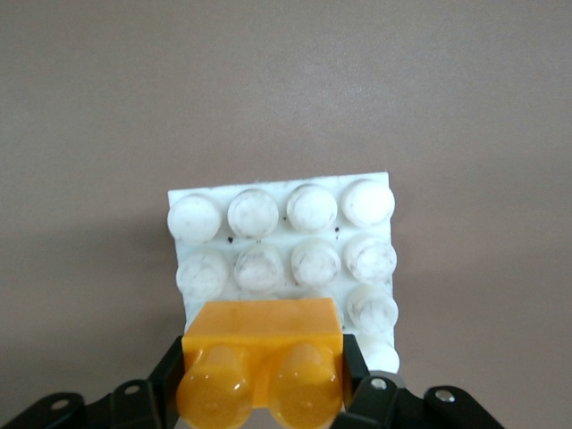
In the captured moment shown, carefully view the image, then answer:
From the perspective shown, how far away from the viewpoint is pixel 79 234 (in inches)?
7.88

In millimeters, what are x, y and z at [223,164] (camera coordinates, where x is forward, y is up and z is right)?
(199, 31, -37)

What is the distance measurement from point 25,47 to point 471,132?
251mm

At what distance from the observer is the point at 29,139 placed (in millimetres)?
190

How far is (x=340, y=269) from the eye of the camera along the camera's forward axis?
0.673ft

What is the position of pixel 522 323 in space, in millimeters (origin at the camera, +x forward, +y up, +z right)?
(227, -69, 154)

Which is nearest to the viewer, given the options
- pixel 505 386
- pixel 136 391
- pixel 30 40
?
pixel 136 391

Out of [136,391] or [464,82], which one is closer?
[136,391]

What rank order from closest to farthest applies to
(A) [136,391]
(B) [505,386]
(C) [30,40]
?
(A) [136,391], (C) [30,40], (B) [505,386]

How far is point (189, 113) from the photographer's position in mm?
193

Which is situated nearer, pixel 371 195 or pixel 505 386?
pixel 371 195

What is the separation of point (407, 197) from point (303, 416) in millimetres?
139

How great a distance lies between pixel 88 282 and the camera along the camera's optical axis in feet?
0.673

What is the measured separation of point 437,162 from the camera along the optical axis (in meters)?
0.205

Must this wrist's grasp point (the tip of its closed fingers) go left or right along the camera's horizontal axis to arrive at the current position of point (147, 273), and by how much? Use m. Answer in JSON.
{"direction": "left", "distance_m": 0.074}

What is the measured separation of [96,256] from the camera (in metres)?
0.203

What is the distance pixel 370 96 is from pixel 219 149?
9.1 cm

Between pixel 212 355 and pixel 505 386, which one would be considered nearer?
pixel 212 355

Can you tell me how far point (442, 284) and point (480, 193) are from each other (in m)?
0.061

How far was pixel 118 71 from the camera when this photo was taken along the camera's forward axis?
7.35 inches

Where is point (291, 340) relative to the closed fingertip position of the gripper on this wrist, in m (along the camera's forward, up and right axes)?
(-0.033, 0.016, 0.011)

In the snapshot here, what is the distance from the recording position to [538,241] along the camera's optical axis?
0.218 metres

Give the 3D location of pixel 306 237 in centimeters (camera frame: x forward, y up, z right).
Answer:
(20.2, -1.1, 1.0)

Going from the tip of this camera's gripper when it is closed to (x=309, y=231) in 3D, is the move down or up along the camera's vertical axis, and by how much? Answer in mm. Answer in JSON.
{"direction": "up", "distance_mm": 55}

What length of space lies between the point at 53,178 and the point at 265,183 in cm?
12.0

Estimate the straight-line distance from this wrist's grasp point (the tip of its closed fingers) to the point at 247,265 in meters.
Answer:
0.045

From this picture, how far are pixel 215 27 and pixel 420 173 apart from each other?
14.2cm
